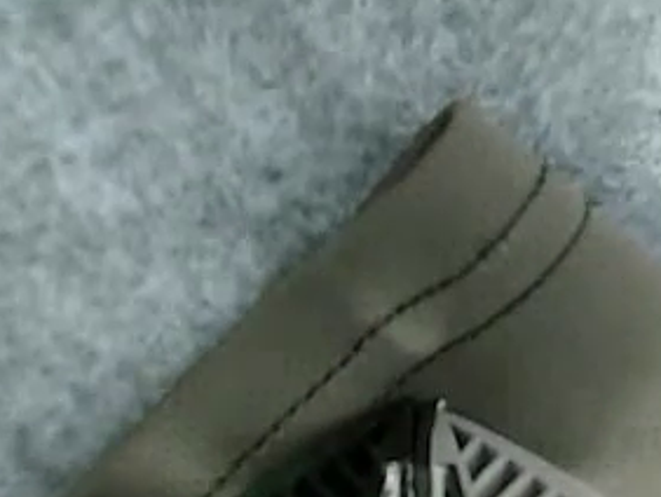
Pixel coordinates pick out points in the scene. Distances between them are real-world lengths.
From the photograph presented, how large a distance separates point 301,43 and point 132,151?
0.02 m

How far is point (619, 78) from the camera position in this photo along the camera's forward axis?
0.12 m

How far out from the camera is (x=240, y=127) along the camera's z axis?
0.388 feet

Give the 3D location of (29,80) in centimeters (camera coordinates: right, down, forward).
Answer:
(-3.2, -1.8, 11.8)

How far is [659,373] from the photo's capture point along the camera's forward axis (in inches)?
4.82

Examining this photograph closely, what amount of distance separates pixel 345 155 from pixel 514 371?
0.105 ft

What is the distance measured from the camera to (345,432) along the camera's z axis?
122 millimetres

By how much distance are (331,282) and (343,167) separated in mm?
13

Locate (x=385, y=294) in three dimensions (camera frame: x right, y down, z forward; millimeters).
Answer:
(6, 5, 122)

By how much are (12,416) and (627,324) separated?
0.07 meters

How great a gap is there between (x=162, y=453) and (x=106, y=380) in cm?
1.0

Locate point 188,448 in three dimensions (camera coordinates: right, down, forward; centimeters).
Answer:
(-1.6, 2.3, 12.5)

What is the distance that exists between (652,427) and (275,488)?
4.6 cm

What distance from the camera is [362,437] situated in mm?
119

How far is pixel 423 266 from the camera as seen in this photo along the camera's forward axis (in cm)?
12.1

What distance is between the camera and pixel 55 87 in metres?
0.12

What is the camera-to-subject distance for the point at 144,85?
11.8cm

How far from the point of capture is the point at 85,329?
0.403 ft
